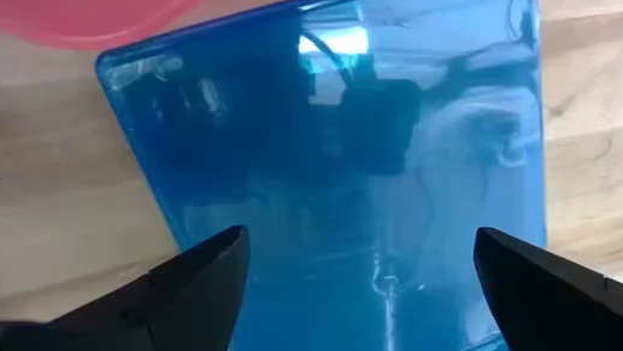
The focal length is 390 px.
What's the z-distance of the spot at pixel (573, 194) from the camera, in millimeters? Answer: Close to 165 millimeters.
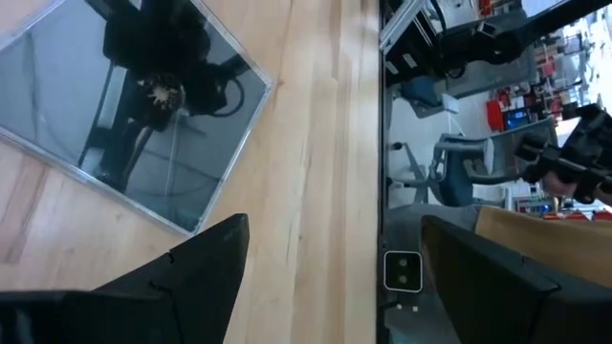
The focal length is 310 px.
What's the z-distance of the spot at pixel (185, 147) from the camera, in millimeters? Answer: Close to 198 millimeters.
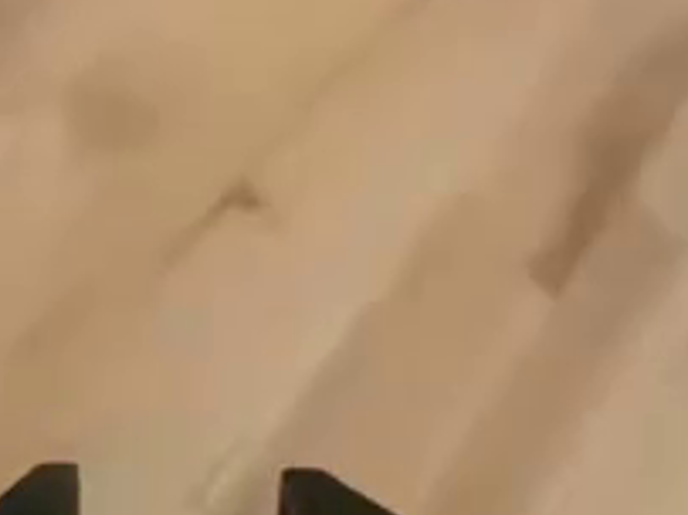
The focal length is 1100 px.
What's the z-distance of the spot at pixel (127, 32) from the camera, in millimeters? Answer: Close to 259 millimeters.
